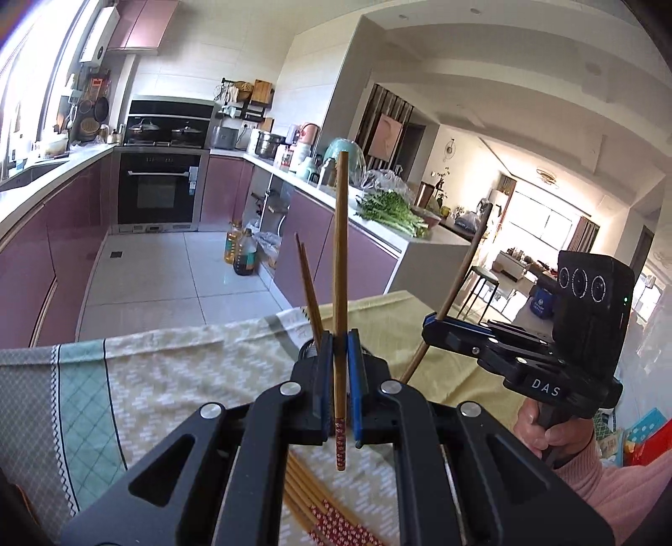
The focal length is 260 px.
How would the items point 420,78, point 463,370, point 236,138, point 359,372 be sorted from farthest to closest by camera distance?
point 420,78
point 236,138
point 463,370
point 359,372

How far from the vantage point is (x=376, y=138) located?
328.8cm

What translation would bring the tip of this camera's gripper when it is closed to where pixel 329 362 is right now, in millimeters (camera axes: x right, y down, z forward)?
(-3, -1, -38)

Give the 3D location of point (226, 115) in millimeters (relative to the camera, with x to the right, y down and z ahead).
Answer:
(-1130, -1572, 2086)

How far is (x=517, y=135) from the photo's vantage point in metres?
2.90

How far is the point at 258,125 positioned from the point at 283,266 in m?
1.80

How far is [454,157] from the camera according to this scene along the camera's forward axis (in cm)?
418.2

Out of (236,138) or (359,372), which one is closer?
(359,372)

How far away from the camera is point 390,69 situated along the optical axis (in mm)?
2308

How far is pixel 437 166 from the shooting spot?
4037 mm

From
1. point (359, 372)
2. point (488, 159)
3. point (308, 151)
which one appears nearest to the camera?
point (359, 372)

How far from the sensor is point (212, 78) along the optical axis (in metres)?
1.79

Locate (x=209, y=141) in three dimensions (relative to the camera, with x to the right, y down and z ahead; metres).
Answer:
(-1.185, -1.190, 1.942)

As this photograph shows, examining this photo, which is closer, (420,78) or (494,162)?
(420,78)

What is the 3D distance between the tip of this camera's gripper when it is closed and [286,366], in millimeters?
236

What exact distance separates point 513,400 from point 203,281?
1.74m

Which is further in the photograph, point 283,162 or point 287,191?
point 283,162

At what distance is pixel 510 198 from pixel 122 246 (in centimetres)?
740.4

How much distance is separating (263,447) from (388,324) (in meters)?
0.46

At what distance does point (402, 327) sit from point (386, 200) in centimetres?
61.4

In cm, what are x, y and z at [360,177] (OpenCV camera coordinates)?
(15.5, -65.5, 171.7)

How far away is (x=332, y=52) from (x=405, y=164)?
2.59 meters

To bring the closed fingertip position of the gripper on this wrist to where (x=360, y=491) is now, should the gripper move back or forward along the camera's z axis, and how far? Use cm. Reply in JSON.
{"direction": "forward", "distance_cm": 7.0}

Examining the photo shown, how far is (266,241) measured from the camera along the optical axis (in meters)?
1.68

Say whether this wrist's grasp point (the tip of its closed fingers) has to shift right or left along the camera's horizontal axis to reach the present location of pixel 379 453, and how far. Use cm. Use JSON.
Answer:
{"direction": "right", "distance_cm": 4.8}

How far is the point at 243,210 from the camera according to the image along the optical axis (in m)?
2.13

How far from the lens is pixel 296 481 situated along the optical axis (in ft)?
0.63
